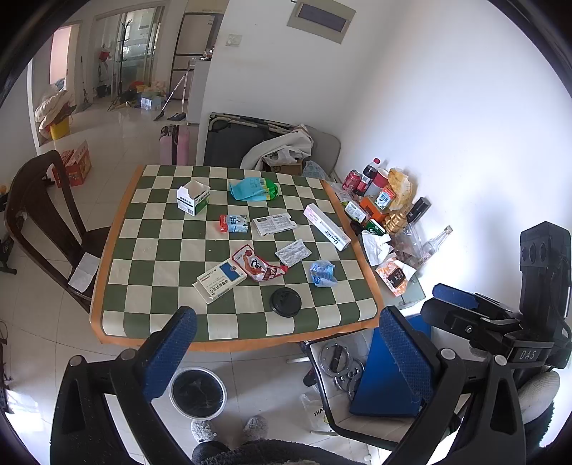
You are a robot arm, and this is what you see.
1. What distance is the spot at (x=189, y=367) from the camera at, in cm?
75 cm.
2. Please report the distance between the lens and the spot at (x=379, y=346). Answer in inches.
33 in.
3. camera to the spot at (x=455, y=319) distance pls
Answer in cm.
11 cm.
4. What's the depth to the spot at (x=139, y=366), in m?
0.06 m.
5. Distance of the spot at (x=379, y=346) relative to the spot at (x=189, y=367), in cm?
83 cm.
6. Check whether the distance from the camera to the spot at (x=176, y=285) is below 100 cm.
Yes.
